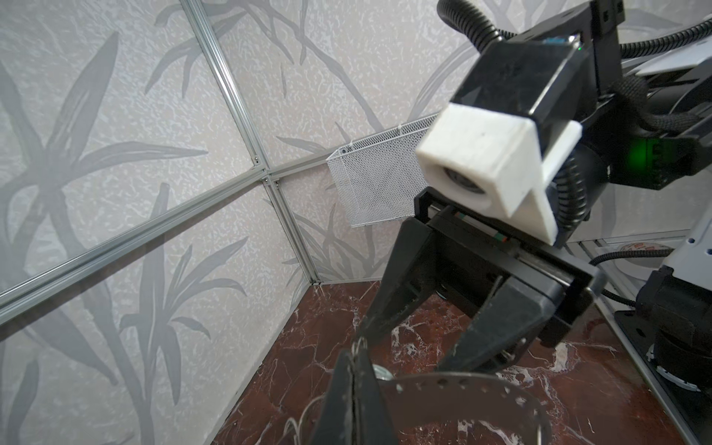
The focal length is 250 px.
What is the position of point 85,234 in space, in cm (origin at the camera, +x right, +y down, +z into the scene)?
(-43.8, 1.9, 40.4)

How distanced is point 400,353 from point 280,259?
0.462 m

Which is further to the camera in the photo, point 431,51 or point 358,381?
point 431,51

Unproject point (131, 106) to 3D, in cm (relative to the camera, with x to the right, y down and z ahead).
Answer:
(-44.0, -21.3, 48.9)

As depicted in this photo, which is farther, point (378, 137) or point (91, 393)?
point (378, 137)

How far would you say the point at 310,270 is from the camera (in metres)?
0.893

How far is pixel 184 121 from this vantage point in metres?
0.582

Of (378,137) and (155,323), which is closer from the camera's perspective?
(155,323)

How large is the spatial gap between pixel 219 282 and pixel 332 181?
1.263 feet

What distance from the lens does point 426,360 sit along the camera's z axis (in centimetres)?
48.3

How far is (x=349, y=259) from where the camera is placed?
844 millimetres

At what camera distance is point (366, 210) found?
0.668 m

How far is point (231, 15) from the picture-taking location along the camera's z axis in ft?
2.048

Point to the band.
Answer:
(462, 385)

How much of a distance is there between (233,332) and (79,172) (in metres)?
0.419

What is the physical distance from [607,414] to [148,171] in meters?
0.843

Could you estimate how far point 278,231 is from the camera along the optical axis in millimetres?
811

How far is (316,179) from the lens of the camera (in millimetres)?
749
